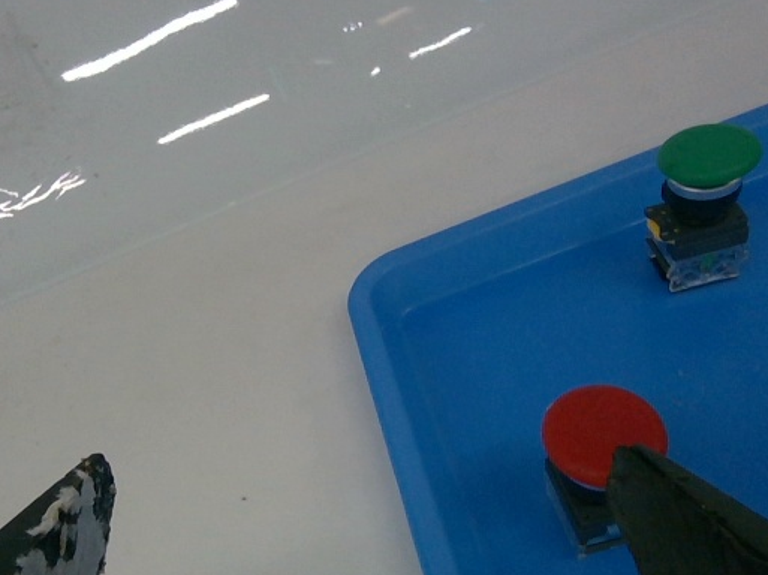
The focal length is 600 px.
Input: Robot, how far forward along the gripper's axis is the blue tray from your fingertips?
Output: Still 22.1 centimetres.
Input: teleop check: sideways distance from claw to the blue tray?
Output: My estimate is 11.5 centimetres to the right.
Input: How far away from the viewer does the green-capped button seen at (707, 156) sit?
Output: About 25.4 centimetres from the camera.
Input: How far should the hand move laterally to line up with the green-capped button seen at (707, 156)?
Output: Looks like 16.1 centimetres to the right.
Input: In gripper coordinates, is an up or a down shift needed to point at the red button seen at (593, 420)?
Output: You'd move down.
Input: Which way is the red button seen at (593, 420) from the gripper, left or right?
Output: From what I can see, right.
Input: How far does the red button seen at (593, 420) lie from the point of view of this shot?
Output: Its depth is about 20.0 centimetres.
